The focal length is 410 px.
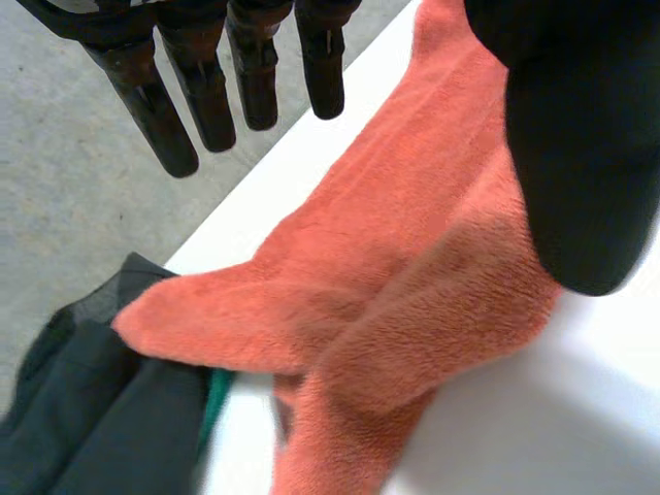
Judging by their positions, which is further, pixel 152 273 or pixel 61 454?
pixel 152 273

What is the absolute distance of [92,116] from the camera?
1.926 ft

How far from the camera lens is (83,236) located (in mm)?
611

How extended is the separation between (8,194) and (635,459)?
710 mm

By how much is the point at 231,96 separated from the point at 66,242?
34.5cm

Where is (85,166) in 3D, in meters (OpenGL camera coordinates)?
(-0.364, 0.125, -0.595)

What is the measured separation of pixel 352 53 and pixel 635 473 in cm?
77.9

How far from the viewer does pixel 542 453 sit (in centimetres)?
14.7

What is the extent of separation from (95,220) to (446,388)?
1.989ft

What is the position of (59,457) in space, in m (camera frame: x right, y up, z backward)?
(-0.176, -0.134, -0.259)

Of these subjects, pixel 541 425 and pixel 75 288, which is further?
pixel 75 288

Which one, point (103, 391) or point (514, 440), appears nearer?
point (514, 440)

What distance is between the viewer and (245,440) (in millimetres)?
247

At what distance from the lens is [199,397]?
27.5 cm

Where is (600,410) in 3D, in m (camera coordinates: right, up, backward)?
(0.098, -0.058, -0.145)

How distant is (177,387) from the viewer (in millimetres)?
280

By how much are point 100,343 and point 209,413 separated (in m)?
0.122

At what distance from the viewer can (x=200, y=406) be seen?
0.269m

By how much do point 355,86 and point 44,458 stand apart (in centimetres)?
58.1

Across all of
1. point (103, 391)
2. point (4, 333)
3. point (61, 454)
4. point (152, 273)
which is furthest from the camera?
point (4, 333)

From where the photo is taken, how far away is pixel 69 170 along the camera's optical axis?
1.924 feet

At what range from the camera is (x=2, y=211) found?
0.559m

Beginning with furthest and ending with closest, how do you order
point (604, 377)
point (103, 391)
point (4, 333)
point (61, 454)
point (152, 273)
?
1. point (4, 333)
2. point (152, 273)
3. point (103, 391)
4. point (61, 454)
5. point (604, 377)
